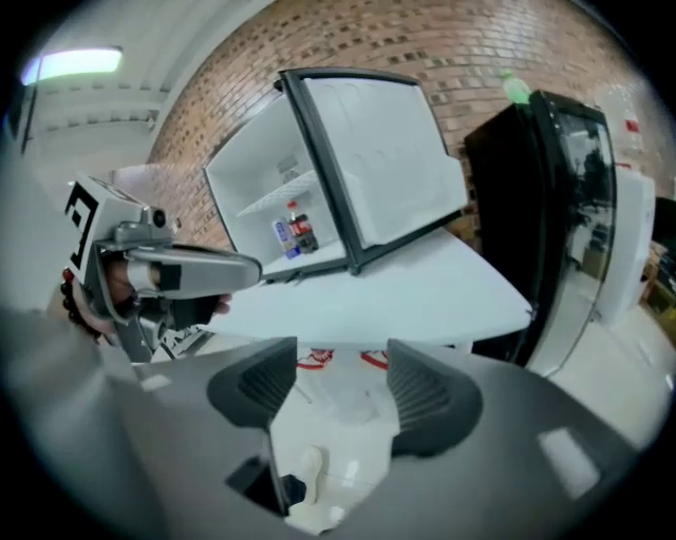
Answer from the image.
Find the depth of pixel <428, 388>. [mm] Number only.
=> 53
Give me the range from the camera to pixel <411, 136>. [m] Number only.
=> 0.318
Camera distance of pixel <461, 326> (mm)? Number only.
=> 157
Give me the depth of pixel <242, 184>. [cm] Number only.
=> 52.6
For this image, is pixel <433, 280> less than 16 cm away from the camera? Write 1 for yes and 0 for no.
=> 0
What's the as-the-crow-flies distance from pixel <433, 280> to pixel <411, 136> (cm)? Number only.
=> 35.6
